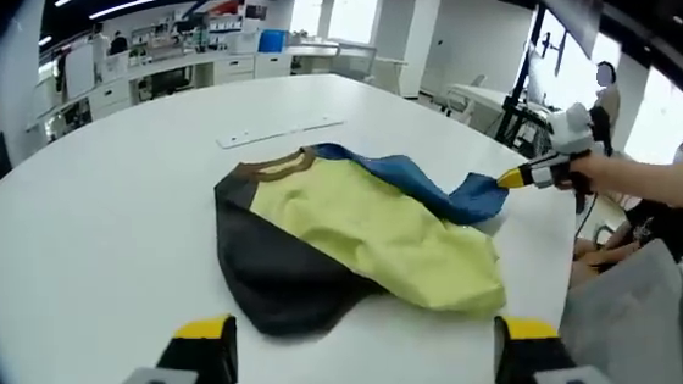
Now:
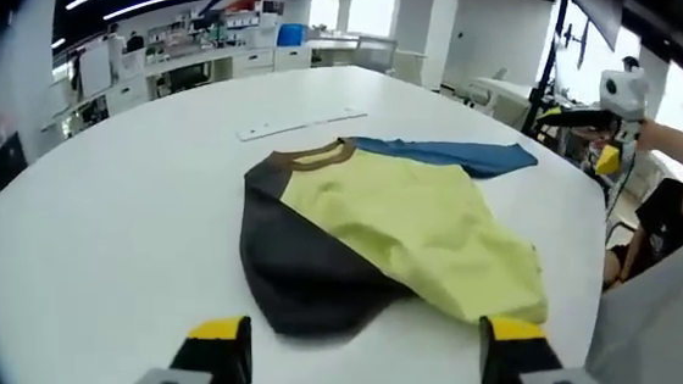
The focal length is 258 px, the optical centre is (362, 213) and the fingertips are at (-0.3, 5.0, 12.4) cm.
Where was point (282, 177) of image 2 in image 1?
[249, 188]
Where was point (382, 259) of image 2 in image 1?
[349, 258]
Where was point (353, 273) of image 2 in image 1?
[324, 273]
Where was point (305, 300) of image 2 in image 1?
[282, 300]
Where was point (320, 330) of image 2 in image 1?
[298, 328]
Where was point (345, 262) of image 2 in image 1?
[317, 264]
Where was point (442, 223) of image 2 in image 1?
[402, 224]
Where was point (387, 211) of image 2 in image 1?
[350, 215]
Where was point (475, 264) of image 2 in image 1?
[436, 257]
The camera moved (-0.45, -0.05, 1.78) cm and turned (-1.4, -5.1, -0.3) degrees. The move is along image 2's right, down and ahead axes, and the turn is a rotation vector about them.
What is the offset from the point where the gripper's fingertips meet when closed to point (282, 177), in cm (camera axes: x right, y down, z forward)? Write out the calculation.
In image 1: (249, 188)
Lens distortion: small
With the camera's turn undone = (249, 188) rotated by (1.4, 5.1, 0.3) degrees = (275, 182)
Disparity in x = 275 - 282 = -7 px, too small to triangulate
Depth by eye ≈ 32.5 cm
Right of the camera ≈ -10.5 cm
Down from the camera ≈ -4.7 cm
From the fingertips = (right, down, depth) - fingertips = (-10.5, -4.7, 32.5) - (-0.3, 5.0, 12.4) = (-10.2, -9.7, 20.1) cm
Between the fingers? no
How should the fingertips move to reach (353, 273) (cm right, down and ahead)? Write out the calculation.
In image 1: (324, 273)
Lens distortion: small
With the camera's turn undone = (324, 273) rotated by (1.4, 5.1, 0.3) degrees = (347, 266)
Disparity in y = 266 - 273 = -7 px, too small to triangulate
Depth by eye ≈ 20.0 cm
Right of the camera = (x - centre x) · depth / focal length = (353 - 362) · 20.0 / 258 = -0.7 cm
Down from the camera = (y - centre y) · depth / focal length = (273 - 213) · 20.0 / 258 = 4.7 cm
From the fingertips = (right, down, depth) - fingertips = (-0.7, 4.7, 20.0) - (-0.3, 5.0, 12.4) = (-0.4, -0.3, 7.6) cm
Between the fingers? no
